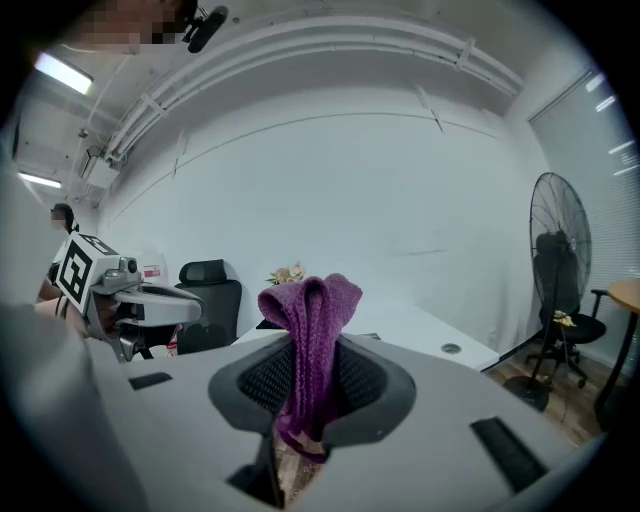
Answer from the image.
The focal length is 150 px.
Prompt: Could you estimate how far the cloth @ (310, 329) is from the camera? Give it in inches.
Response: 3.4 inches

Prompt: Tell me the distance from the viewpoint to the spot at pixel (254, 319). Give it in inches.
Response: 36.7 inches

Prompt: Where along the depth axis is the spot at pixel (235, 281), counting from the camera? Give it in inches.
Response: 36.6 inches

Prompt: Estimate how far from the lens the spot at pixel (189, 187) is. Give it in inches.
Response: 41.2 inches

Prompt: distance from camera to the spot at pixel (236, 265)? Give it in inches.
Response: 37.8 inches

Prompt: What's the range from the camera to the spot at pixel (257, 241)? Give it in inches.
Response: 37.1 inches

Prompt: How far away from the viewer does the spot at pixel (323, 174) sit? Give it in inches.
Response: 35.4 inches

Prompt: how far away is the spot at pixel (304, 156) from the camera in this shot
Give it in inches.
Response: 36.2 inches

